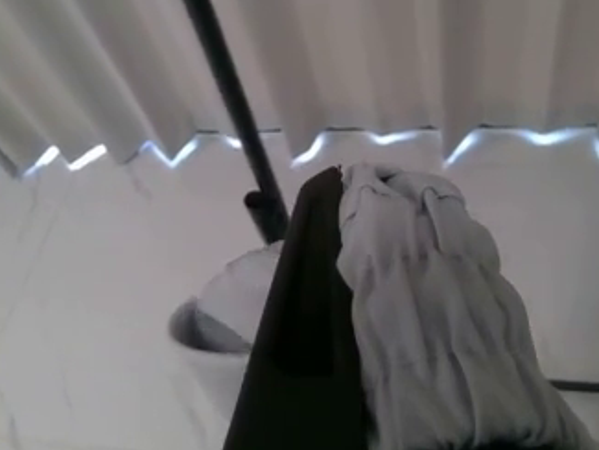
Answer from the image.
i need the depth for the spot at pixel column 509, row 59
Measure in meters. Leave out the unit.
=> 1.4
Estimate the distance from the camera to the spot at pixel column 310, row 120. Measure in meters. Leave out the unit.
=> 1.6
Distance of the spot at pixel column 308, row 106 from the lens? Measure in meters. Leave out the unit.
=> 1.6
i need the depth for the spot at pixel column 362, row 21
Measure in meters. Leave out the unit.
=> 1.3
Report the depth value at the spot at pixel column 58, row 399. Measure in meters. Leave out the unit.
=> 1.4
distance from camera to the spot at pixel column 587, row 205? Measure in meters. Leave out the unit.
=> 1.4
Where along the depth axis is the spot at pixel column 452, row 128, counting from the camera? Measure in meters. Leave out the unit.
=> 1.5
